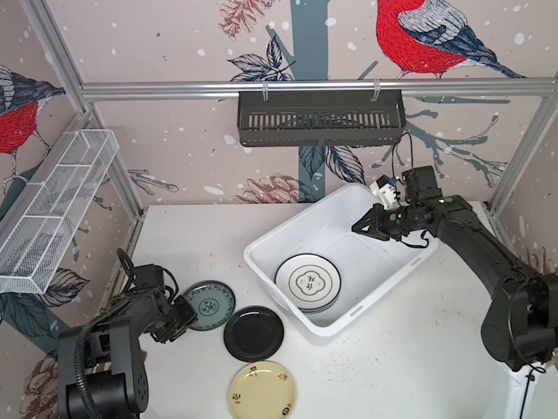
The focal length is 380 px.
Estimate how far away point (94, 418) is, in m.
0.434
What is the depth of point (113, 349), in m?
0.486
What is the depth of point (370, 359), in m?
0.909
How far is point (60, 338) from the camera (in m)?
0.486
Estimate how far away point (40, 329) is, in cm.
83.0
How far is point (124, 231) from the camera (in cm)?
123.7
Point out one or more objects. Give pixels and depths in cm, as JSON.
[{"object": "white plate black rim", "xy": [312, 282], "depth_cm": 102.3}, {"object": "white mesh wire shelf", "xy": [28, 260], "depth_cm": 71.5}, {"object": "yellow plate", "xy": [261, 394], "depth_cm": 85.1}]
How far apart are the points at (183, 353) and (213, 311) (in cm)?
12.5
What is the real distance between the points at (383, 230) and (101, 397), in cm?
60.2
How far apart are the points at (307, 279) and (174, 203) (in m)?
0.551
